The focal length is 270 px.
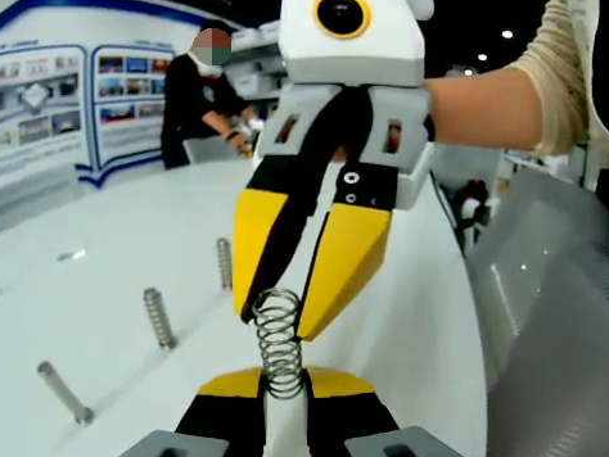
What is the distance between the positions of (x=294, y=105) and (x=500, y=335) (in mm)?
279

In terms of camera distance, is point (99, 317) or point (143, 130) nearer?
point (99, 317)

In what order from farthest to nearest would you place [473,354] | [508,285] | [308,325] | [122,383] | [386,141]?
[508,285], [473,354], [122,383], [386,141], [308,325]

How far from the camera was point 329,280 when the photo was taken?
8.2 centimetres

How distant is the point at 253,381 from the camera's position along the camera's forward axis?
8.9 centimetres

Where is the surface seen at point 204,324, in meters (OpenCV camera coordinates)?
(-0.092, 0.089, 0.231)

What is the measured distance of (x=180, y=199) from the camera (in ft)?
2.152

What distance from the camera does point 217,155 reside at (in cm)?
152.8

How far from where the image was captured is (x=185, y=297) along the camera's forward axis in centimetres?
26.9

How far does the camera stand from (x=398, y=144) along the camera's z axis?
0.113m

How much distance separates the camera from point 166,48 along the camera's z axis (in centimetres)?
202.8

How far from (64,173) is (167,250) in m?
0.820

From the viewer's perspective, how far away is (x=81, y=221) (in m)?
0.518

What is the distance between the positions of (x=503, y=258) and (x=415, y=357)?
0.192m

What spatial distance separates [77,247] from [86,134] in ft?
6.207

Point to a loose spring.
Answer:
(276, 336)

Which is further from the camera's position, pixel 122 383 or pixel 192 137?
pixel 192 137

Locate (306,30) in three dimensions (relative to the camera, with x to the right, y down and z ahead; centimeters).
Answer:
(0.4, -9.9, 11.0)
